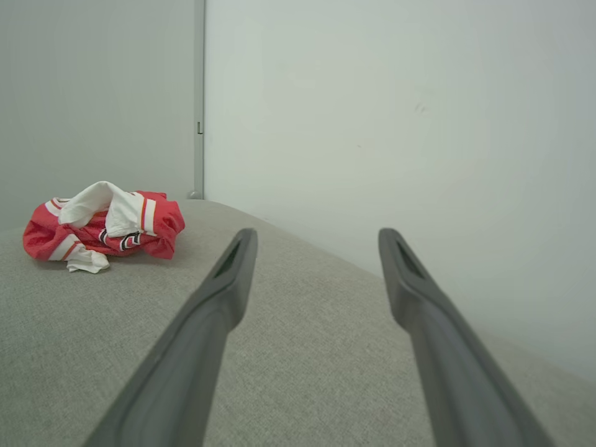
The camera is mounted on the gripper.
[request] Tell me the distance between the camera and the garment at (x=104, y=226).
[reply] 38.6 centimetres
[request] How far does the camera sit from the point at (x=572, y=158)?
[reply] 40.6 centimetres
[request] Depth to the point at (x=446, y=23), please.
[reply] 48.6 centimetres
